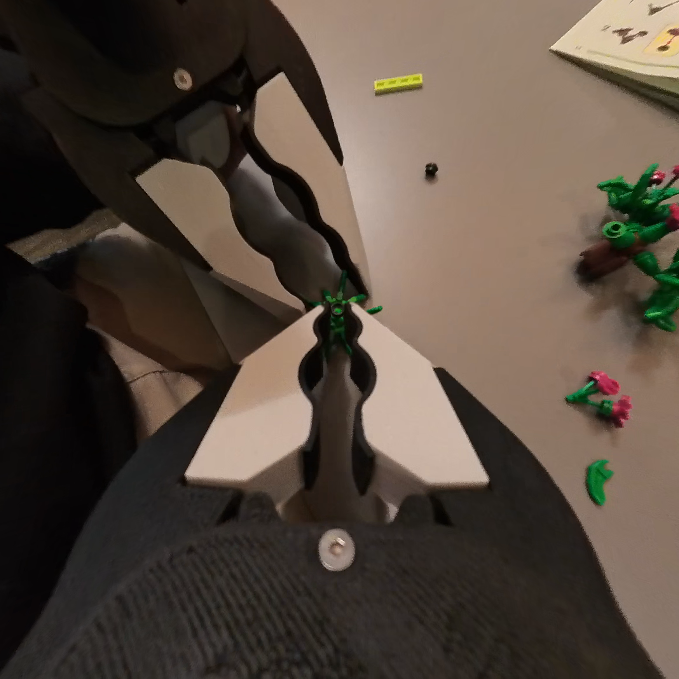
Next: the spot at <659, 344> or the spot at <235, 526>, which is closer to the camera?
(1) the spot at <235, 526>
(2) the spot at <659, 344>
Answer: (1) the spot at <235, 526>
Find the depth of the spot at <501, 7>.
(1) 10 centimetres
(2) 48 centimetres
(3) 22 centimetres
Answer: (3) 22 centimetres
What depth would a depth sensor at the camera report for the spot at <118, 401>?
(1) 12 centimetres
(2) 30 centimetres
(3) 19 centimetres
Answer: (3) 19 centimetres
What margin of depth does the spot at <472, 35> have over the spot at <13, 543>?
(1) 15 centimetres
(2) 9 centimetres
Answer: (2) 9 centimetres
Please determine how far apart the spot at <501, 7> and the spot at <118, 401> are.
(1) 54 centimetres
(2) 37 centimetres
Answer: (2) 37 centimetres
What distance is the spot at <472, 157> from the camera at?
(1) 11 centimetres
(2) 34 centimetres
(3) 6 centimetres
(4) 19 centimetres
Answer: (4) 19 centimetres
